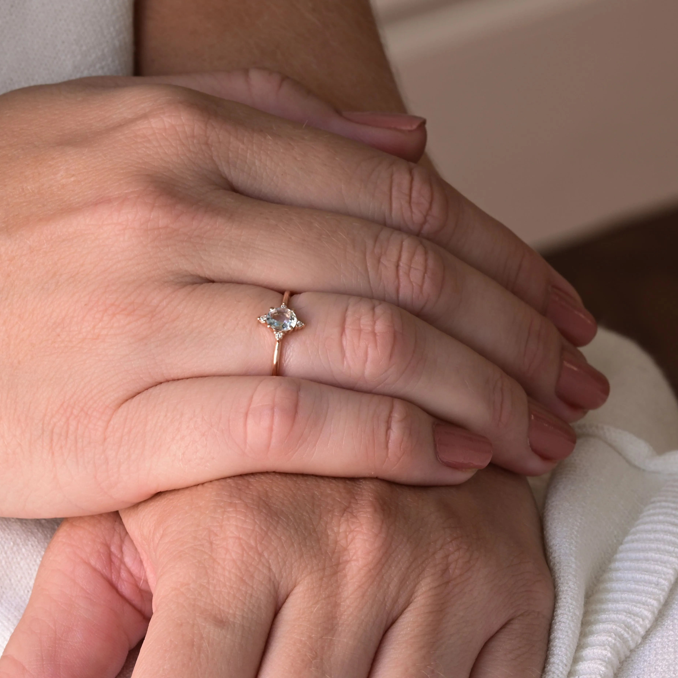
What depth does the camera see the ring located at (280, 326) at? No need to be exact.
11 in

